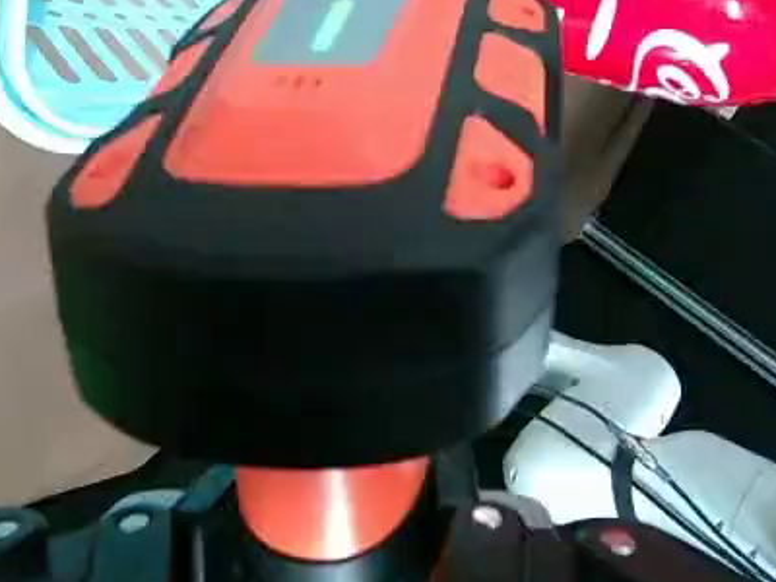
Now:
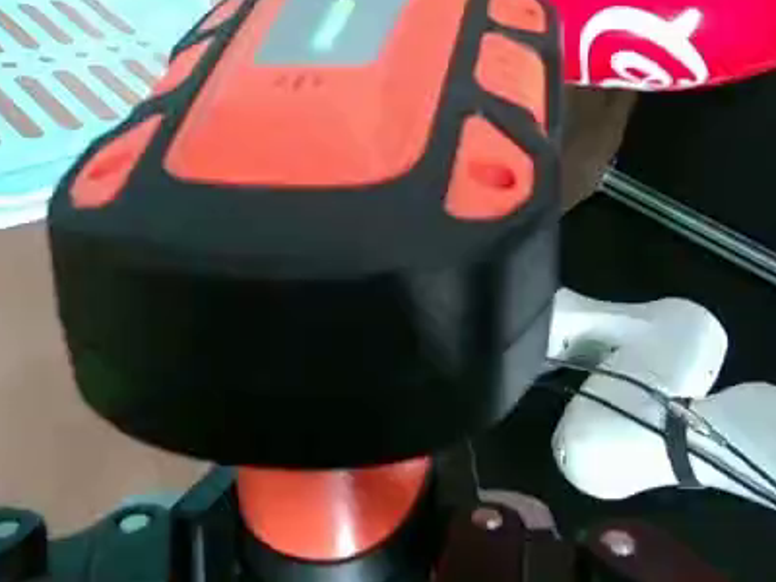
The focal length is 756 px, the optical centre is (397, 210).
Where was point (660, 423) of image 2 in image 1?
[610, 455]
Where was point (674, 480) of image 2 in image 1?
[614, 512]
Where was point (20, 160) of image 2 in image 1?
[97, 98]
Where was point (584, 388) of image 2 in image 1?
[543, 414]
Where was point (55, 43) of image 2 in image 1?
[129, 4]
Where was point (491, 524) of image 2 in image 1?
on the gripper
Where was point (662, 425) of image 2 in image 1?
[611, 457]
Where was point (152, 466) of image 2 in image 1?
hidden
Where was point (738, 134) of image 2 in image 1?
[718, 205]
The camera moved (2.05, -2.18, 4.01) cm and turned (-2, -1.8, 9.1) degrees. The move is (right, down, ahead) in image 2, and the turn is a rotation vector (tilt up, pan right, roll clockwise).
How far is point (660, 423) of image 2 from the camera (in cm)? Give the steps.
In image 1: (610, 455)
Lens distortion: small
Without the rotation = (610, 455) rotated by (2, 1.8, -9.1) degrees = (668, 390)
Shift in y = 390 − 423 = -33 px
Pixels from centre = 390 − 210 = 180 px
Depth = (focal length × move down − pixels from centre × move ahead) ÷ shift = (756 × (-2.18) − 180 × 4.01) ÷ (-33) = (-1648.08 − 721.8) ÷ (-33) = -2369.88 ÷ (-33) = 71.8 cm
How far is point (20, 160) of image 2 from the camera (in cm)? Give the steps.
In image 1: (97, 98)
Lens distortion: small
Without the rotation = (97, 98) rotated by (2, 1.8, -9.1) degrees = (107, 119)
Shift in x = 107 − 20 = 87 px
Pixels from centre = 107 − 397 = -290 px
Depth = (focal length × move right − pixels from centre × move ahead) ÷ shift = (756 × 2.05 − (-290) × 4.01) ÷ 87 = (1549.8 − (-1162.9)) ÷ 87 = 2712.7 ÷ 87 = 31.2 cm
